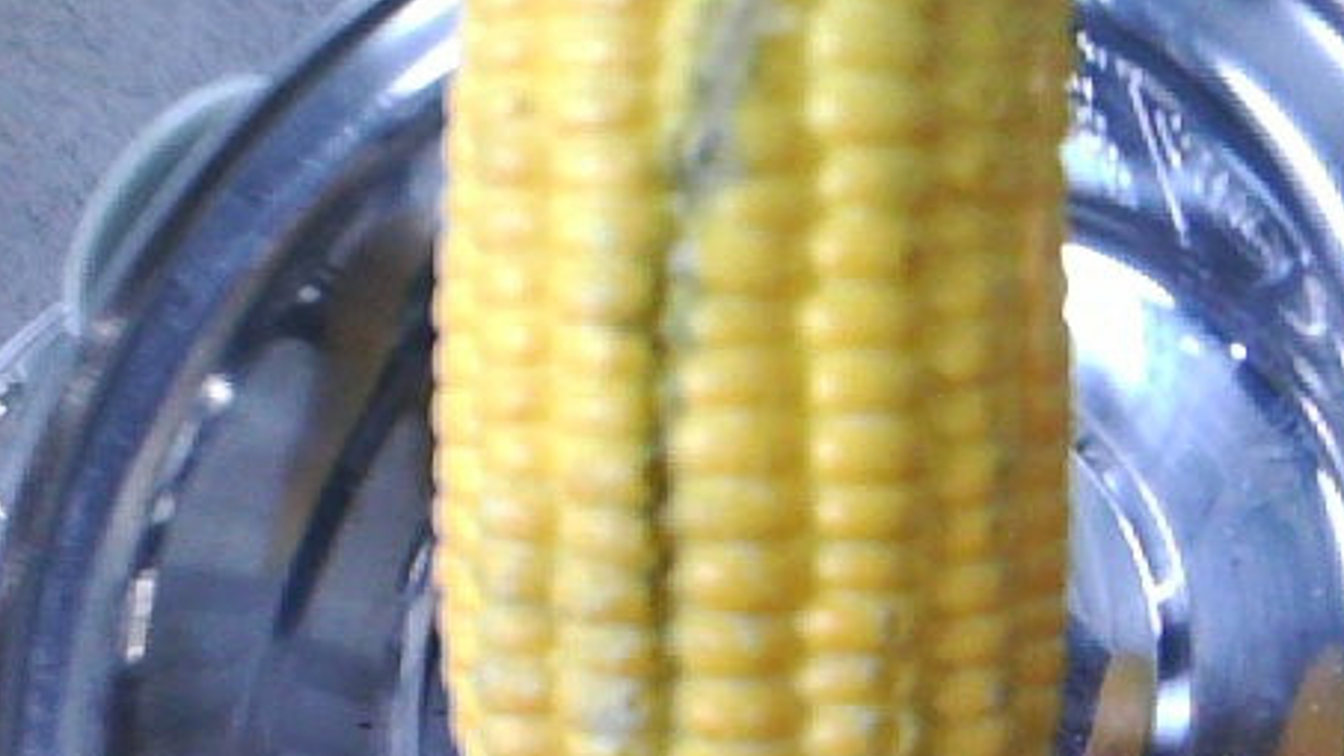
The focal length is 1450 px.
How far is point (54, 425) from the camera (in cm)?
24.7
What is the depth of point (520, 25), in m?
0.087
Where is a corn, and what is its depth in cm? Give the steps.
Pixel: (755, 360)
Endpoints: (440, 539), (1063, 539)
Span in the image = 1063 − 440 = 623 px
Physical span ≈ 4.0 cm
Distance = focal length × physical span ÷ span in the image = 1450 × 4.0 ÷ 623 = 9.3 cm
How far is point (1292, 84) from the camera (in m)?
0.175
